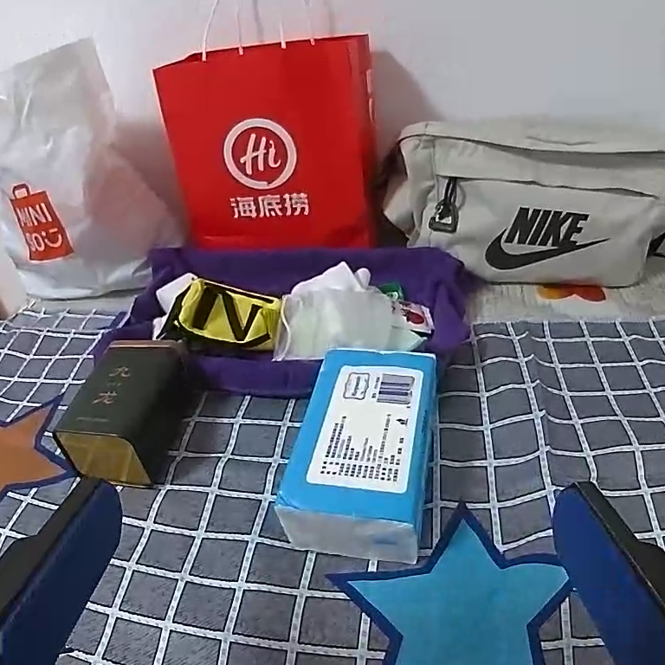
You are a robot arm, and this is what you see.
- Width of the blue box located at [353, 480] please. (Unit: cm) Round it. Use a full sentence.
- The breadth of the blue box located at [353, 480] is about 9 cm.
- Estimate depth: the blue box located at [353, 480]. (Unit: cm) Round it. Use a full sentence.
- Looking through the camera, the blue box located at [353, 480] is about 33 cm away.
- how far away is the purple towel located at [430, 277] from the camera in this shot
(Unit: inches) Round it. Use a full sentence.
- From the lens, the purple towel located at [430, 277] is about 22 in away.
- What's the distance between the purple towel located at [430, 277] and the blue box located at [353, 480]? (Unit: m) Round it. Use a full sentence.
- Between the purple towel located at [430, 277] and the blue box located at [353, 480], the distance is 0.29 m.
